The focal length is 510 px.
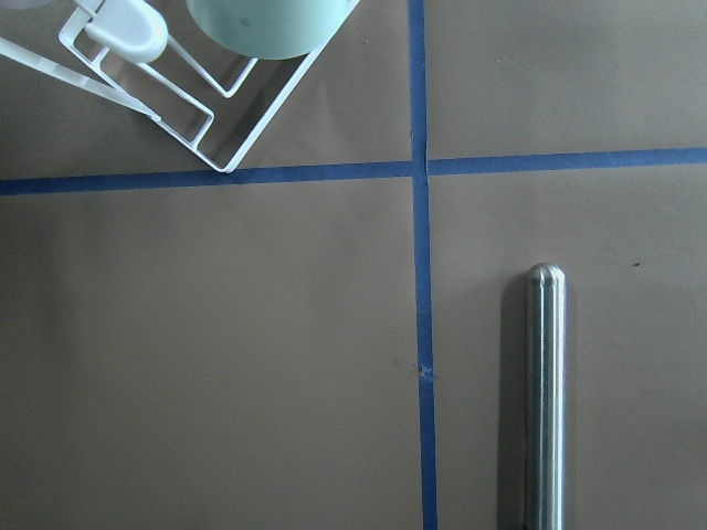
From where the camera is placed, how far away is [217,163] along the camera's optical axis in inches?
13.05

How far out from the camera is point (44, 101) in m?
0.332

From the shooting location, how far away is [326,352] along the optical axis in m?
0.344

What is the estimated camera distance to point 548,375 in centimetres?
32.4

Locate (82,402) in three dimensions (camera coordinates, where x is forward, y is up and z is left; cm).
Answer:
(35.3, -9.3, 18.7)

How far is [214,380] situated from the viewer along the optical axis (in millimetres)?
349

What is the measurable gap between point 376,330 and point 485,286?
0.077 metres

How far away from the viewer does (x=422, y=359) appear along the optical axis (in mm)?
342

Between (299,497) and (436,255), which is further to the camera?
(299,497)

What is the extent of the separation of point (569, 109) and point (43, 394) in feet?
1.303

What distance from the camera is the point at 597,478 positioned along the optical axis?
34.7 centimetres

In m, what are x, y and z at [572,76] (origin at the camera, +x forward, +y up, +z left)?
(0.319, 0.119, -0.136)

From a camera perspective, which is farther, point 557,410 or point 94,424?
point 94,424

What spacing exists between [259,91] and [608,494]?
13.94 inches

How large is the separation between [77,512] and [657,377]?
0.410 metres

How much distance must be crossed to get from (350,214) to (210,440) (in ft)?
0.597

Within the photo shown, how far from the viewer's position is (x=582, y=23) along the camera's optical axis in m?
0.315

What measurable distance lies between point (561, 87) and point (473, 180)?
0.078 metres

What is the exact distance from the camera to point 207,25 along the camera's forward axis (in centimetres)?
22.7

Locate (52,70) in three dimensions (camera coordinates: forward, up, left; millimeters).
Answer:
(229, 89, 135)

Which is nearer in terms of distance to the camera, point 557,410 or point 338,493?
point 557,410
